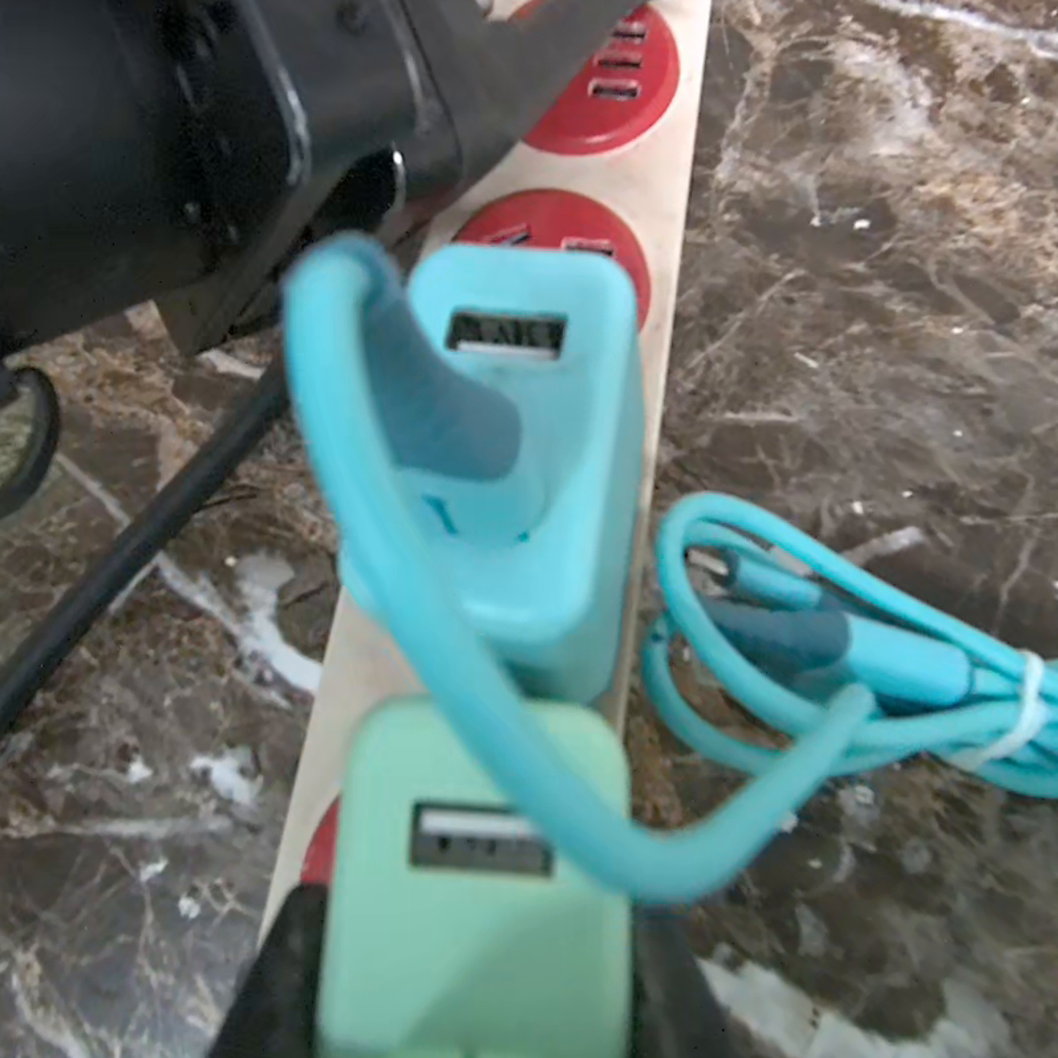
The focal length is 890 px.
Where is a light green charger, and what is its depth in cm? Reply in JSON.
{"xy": [478, 943], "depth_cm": 7.4}
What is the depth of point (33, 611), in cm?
17.1
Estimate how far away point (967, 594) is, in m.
0.158
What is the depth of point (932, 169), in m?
0.189
